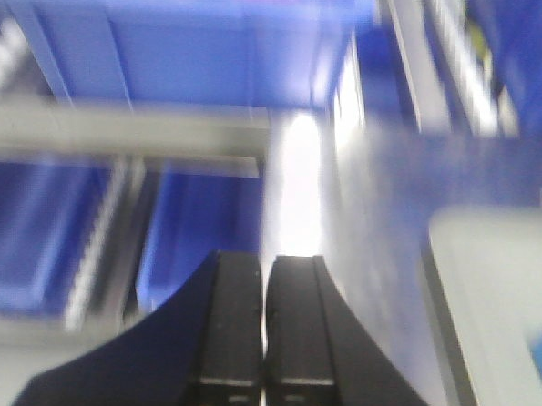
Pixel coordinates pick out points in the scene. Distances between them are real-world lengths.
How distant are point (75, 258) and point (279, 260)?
949 millimetres

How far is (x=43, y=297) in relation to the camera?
0.790m

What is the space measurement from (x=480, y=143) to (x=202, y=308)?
0.452 m

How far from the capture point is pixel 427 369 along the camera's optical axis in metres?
0.306

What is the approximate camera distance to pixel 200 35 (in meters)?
0.409

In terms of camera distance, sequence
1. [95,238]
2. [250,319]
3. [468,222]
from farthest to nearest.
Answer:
[95,238]
[468,222]
[250,319]

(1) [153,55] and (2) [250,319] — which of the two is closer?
(2) [250,319]

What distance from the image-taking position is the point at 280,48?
422 mm

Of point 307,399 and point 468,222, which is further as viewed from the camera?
point 468,222

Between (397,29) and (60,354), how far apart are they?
3.206ft

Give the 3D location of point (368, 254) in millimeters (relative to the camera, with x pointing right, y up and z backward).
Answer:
(78, -41, -366)

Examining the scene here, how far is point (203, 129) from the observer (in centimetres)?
50.0

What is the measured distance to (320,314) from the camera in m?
0.095

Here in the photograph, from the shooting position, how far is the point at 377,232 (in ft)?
1.251

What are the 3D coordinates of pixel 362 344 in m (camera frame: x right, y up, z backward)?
(0.017, -0.026, -0.087)

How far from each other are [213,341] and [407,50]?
1.884 feet

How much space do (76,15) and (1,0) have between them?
0.062 metres

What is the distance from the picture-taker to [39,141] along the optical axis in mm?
521

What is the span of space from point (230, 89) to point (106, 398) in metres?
0.432

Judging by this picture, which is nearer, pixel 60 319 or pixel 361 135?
pixel 361 135

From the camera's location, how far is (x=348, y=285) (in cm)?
34.6

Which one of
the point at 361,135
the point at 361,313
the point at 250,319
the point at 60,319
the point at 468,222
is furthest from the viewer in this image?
the point at 60,319

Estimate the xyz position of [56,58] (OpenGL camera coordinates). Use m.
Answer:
(-0.214, 0.144, -0.437)
